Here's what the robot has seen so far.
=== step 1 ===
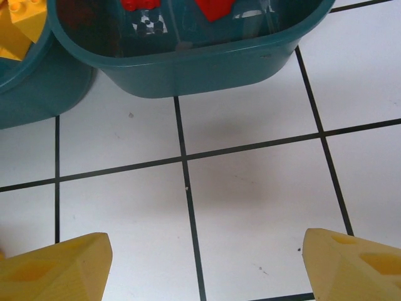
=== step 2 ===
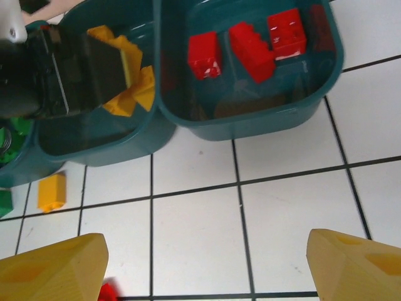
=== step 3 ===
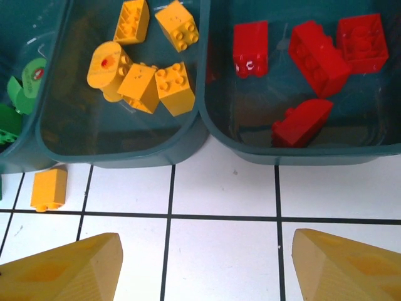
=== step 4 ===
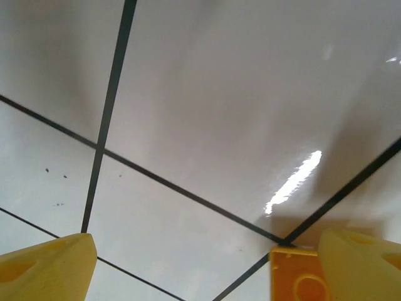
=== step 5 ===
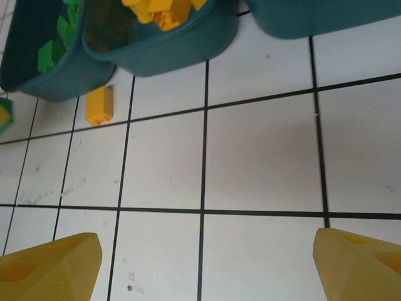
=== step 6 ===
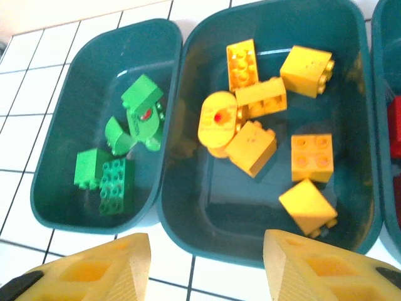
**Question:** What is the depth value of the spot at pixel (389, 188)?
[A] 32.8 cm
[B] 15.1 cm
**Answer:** B

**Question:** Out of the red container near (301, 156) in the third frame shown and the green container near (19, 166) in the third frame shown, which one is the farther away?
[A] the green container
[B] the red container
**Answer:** A

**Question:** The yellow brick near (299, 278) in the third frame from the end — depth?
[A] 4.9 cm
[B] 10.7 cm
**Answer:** B

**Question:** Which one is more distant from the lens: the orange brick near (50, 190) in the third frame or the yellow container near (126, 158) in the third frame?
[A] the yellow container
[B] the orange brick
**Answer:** B

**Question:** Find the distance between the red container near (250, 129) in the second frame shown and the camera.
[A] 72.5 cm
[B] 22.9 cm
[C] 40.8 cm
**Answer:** B

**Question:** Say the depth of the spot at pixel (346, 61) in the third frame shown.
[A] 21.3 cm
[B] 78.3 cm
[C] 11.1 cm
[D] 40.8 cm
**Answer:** A

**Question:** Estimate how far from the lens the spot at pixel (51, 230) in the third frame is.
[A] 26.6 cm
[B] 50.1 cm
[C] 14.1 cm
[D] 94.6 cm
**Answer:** A

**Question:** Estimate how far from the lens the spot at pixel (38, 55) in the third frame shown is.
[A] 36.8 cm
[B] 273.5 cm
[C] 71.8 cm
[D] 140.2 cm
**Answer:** A

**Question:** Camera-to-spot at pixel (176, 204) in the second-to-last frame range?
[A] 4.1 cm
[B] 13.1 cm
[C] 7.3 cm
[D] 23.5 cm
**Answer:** D

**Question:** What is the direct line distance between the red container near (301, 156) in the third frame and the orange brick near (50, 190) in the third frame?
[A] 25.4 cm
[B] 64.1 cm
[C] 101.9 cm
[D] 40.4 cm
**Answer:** A

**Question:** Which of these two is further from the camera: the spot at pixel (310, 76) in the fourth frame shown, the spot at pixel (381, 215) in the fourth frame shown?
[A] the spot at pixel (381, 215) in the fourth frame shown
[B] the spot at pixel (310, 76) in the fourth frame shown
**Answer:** A

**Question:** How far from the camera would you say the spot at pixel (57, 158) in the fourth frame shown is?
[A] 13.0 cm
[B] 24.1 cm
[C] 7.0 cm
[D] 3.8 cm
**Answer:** A

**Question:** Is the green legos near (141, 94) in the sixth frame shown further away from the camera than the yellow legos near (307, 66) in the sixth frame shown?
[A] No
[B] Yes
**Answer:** B

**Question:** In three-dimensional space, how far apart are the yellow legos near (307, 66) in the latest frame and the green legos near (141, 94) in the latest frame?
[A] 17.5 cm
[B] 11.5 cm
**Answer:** A

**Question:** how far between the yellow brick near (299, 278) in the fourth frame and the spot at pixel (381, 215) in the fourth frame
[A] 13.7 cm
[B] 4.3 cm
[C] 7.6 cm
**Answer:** B

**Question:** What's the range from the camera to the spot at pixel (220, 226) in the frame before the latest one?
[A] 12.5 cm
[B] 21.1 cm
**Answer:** B

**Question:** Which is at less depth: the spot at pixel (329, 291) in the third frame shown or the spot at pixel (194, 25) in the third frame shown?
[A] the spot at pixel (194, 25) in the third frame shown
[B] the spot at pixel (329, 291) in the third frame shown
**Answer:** B

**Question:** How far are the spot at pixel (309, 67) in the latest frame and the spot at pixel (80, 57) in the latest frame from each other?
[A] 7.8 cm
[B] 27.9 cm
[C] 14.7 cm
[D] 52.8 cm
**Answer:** B

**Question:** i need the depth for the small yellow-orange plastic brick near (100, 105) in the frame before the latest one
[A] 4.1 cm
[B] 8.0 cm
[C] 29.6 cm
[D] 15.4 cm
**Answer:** C

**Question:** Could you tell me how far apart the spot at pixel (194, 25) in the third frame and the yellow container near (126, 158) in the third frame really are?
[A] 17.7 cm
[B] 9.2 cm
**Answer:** A

